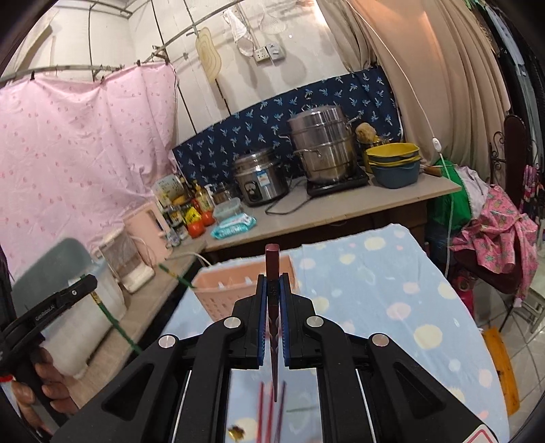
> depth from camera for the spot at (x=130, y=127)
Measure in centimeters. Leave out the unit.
92.3
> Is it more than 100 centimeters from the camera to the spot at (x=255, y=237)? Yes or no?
No.
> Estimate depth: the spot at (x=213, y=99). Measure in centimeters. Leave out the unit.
118.6
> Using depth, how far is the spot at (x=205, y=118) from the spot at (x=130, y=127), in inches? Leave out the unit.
20.6
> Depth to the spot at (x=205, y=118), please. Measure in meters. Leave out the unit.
1.256
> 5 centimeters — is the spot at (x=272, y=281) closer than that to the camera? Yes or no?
No.
